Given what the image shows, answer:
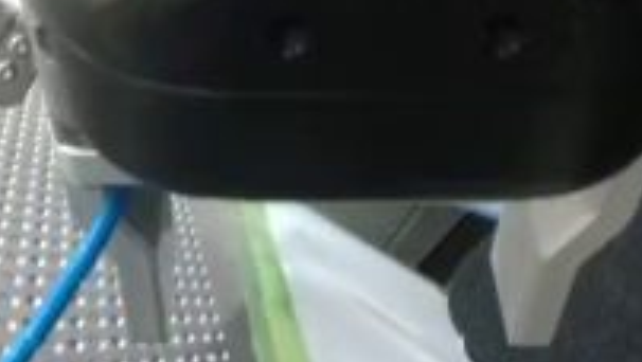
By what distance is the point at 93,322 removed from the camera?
16.15 inches

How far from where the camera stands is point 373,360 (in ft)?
2.072

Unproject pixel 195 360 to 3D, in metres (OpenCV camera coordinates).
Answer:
(-0.058, 0.083, 0.438)

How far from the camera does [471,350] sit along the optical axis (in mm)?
925

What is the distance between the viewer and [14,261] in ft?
1.344

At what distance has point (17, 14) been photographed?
0.225 meters

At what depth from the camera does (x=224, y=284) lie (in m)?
0.556

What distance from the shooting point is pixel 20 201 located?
475 mm

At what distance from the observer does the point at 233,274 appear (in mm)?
583

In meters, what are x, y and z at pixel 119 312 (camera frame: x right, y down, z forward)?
(-0.091, 0.060, 0.430)

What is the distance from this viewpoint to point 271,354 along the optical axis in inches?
19.86
